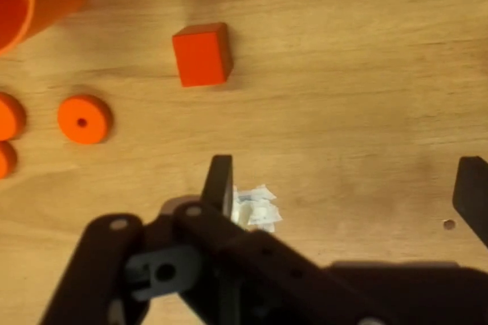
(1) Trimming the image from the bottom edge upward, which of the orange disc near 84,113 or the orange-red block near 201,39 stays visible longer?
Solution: The orange-red block.
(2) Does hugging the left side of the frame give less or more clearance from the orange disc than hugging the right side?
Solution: Less.
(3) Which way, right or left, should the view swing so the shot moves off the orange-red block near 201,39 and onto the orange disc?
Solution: Left.
